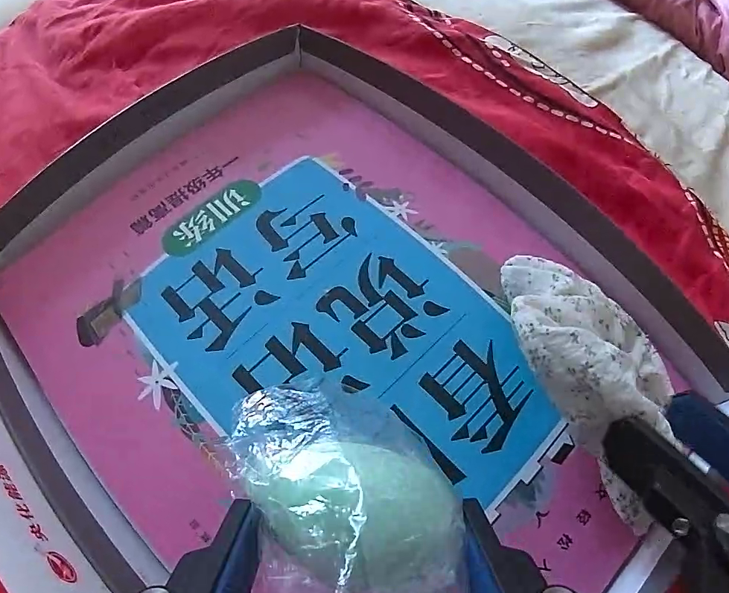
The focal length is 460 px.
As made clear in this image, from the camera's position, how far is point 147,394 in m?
0.159

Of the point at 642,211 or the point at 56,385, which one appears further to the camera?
the point at 642,211

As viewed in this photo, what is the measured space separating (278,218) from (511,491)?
148 mm

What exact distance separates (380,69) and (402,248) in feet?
0.335

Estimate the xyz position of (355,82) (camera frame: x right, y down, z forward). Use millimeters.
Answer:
(-4, -121, 236)

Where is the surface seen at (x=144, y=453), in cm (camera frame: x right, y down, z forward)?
(-8.3, 5.5, 14.8)

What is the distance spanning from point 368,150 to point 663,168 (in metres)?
0.180

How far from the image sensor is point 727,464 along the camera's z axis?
110mm

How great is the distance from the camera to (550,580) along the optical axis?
0.133 m

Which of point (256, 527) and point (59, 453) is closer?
point (256, 527)

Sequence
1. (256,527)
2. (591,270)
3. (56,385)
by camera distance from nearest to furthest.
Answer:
(256,527) → (56,385) → (591,270)

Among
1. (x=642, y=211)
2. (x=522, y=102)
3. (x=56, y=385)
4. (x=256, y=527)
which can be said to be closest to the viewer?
(x=256, y=527)

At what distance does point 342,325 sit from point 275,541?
0.300 feet

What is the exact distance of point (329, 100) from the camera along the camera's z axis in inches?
9.36

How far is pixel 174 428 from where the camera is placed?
154mm

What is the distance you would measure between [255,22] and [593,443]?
1.028 ft

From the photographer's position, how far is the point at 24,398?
14.3 centimetres

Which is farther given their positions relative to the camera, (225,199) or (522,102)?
(522,102)

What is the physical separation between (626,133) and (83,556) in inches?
13.46

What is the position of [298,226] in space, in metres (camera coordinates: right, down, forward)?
(-0.028, -0.031, 0.197)

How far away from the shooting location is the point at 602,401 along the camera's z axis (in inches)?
4.61

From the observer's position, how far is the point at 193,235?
19.3 centimetres

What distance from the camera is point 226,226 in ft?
0.642
